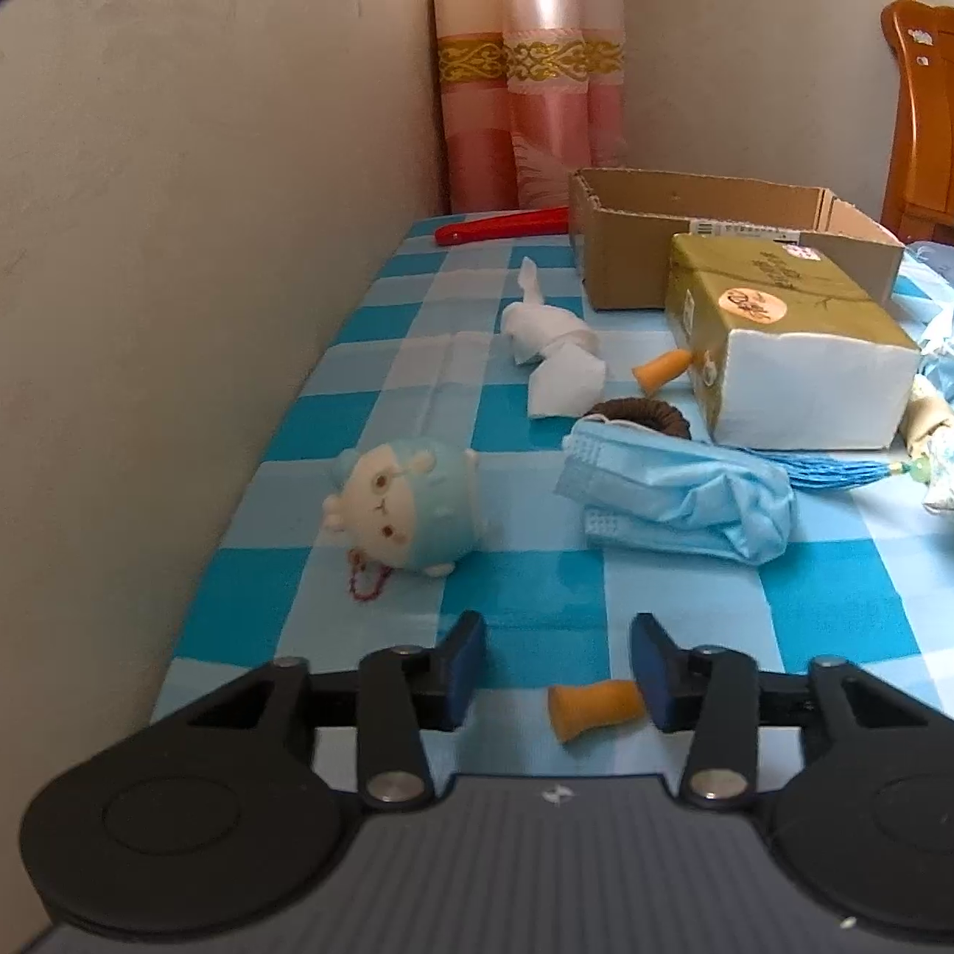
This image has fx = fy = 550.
What's the camera depth reading for the orange earplug at 577,709? Round it. Use a full sentence. The estimated depth of the orange earplug at 577,709 from the camera is 5 in.
Would the white tissue at 569,380 go between two walls 2.4 in apart? Return a boolean. true
Determine the distance from the orange earplug at 577,709 to the white tissue at 569,380. Round it. Use a full sentence. A straight line from the orange earplug at 577,709 to the white tissue at 569,380 would be 6 in long.
